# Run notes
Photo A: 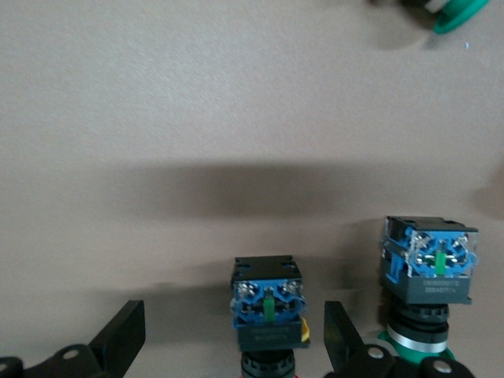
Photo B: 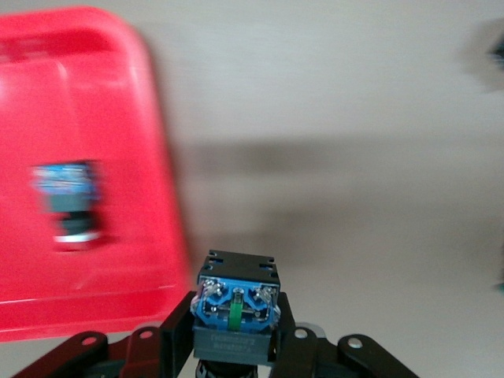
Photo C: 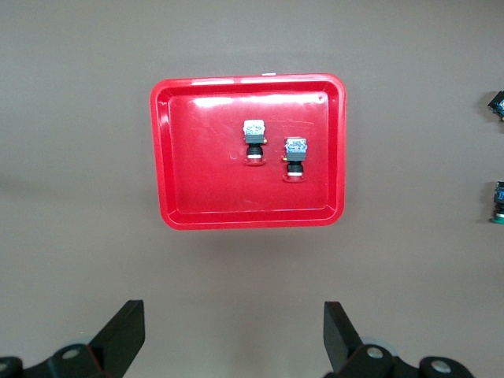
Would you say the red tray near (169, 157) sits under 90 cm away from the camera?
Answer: Yes.
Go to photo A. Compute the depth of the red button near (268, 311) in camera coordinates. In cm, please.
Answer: Around 15.0 cm.
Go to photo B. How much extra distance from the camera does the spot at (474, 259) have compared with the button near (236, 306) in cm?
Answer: Around 16.8 cm.
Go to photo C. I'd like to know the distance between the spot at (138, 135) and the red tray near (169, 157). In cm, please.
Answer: Around 7.1 cm.
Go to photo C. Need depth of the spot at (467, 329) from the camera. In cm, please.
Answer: Around 63.1 cm.
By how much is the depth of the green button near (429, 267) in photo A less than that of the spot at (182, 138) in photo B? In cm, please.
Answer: 10.5 cm.
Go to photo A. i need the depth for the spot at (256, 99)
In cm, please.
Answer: Around 15.6 cm.
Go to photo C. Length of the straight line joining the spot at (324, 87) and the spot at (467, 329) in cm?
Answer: Around 57.8 cm.
